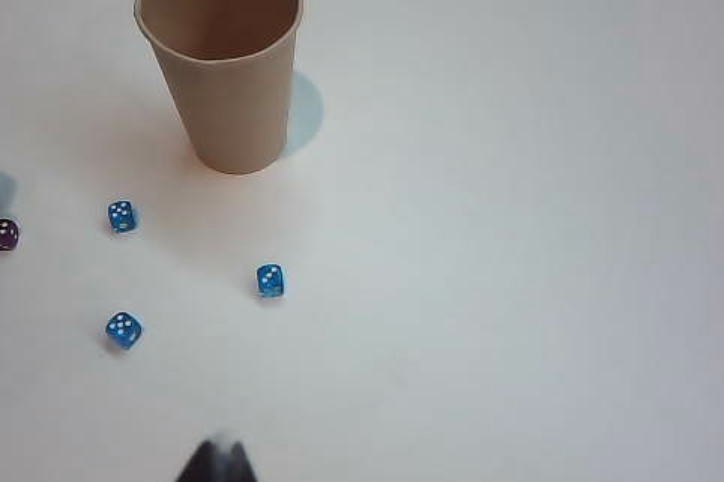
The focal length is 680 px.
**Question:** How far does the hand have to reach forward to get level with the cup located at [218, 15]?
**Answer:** 28.0 centimeters

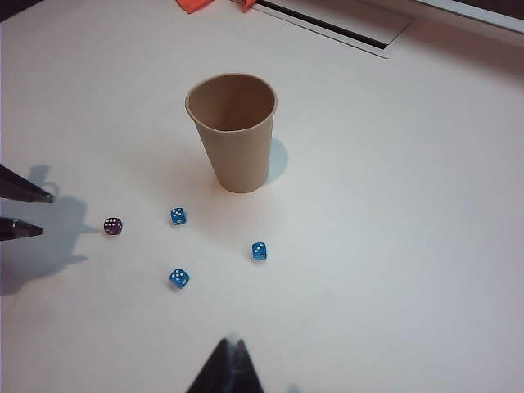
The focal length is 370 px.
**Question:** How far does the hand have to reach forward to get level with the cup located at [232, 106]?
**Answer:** 28.1 centimeters

